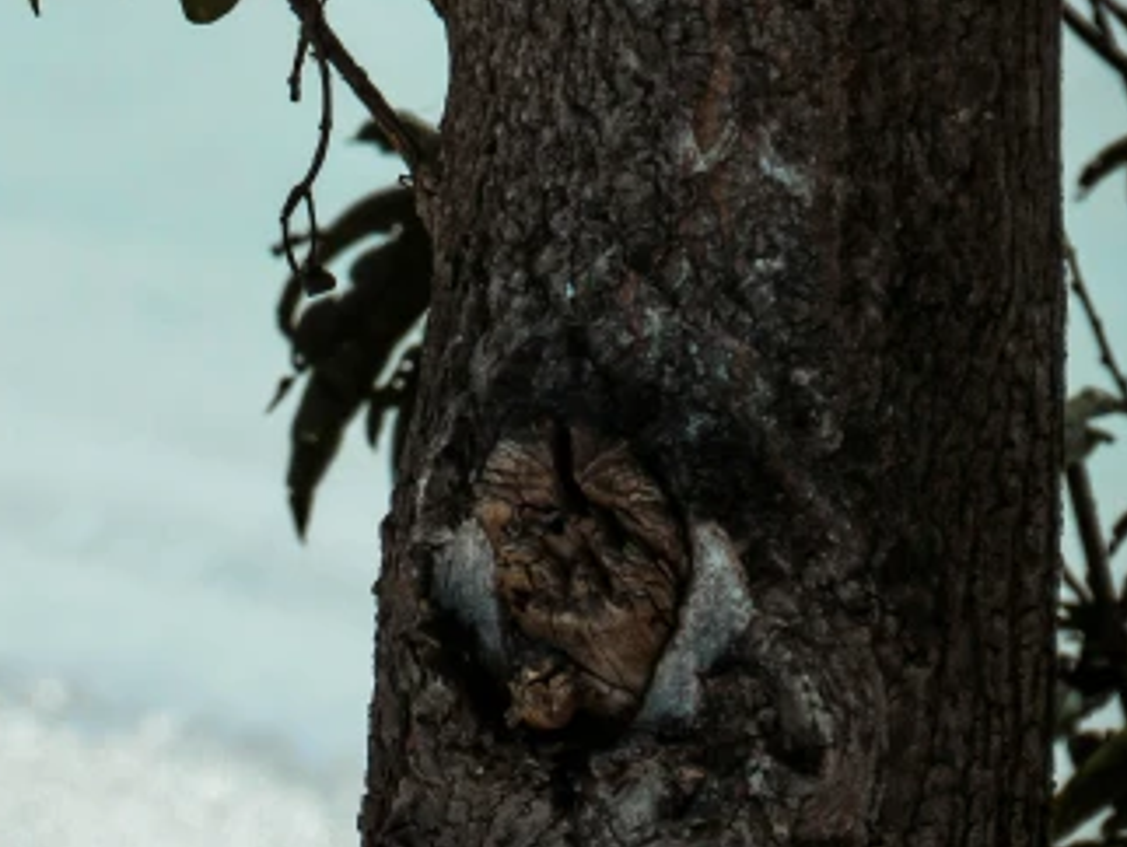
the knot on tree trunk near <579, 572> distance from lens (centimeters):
119.4
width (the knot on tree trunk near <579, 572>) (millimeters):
60
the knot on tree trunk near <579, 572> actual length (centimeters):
8.6
